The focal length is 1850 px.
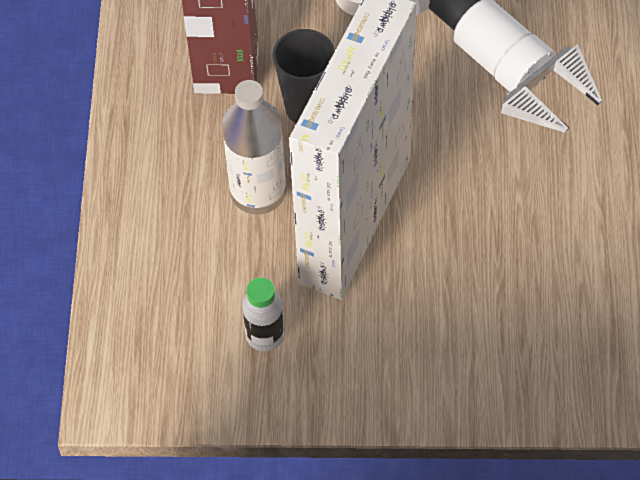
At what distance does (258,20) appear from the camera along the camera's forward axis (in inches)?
89.84

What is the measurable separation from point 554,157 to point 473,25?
0.854 ft

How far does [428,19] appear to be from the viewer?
2277mm

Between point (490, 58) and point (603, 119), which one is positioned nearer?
point (490, 58)

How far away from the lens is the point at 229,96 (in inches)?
87.59

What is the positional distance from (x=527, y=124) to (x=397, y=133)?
215 millimetres

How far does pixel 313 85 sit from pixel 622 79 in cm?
38.7

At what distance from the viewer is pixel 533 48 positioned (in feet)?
6.423

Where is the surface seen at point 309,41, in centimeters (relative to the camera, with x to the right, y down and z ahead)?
(-1.2, -23.1, 215.0)

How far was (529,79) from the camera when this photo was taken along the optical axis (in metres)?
1.965

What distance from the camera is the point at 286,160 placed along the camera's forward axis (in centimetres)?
217.6

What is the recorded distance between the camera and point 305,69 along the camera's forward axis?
7.186 ft

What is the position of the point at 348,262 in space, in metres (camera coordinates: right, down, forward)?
(0.031, 0.025, 2.044)

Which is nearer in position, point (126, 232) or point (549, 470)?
point (126, 232)

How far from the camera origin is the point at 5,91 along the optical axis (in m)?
3.235

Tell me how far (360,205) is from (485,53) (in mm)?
211

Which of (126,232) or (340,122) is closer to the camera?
(340,122)
